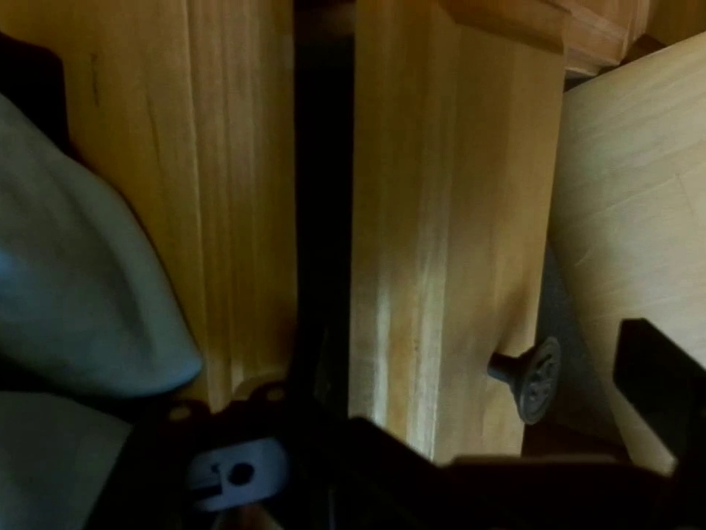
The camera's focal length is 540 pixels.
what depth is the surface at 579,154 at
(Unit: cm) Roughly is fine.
40

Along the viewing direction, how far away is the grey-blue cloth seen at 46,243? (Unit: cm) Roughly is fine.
12

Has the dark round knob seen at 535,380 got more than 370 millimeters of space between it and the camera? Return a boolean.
False

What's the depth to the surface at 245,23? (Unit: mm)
126

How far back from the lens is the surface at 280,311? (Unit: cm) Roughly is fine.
15

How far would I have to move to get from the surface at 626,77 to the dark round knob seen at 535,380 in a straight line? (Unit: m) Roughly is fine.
0.28

